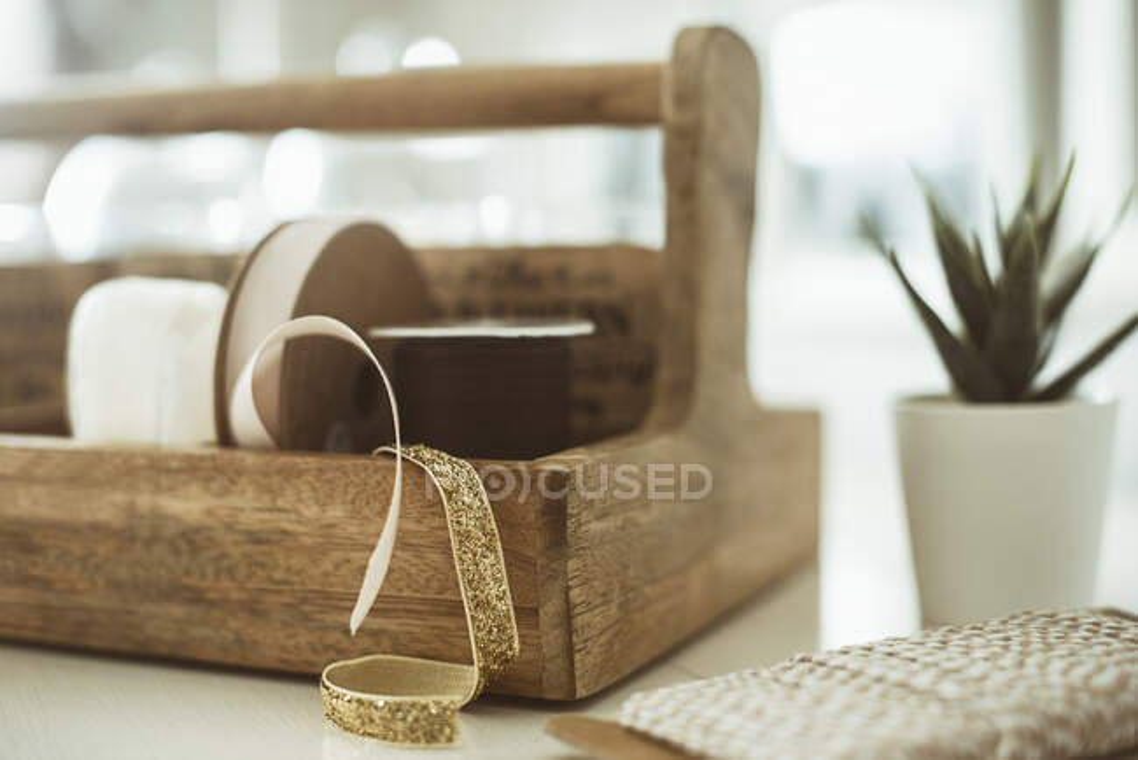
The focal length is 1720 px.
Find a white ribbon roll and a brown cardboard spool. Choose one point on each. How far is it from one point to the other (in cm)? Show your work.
White ribbon roll: pixel (144, 361), depth ≈ 59.0 cm
Brown cardboard spool: pixel (319, 365), depth ≈ 56.1 cm
Gap in the image plane ≈ 6.4 cm
Depth gap = 59.0 − 56.1 = 2.9 cm
Distance = √(gap in the image plane² + depth gap²) = √(6.4² + 2.9²) = 7.0 cm
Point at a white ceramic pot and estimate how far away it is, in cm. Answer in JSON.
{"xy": [1004, 503], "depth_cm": 57.8}
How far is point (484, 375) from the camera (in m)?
0.545
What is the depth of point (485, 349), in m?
0.545
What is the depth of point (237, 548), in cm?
53.3
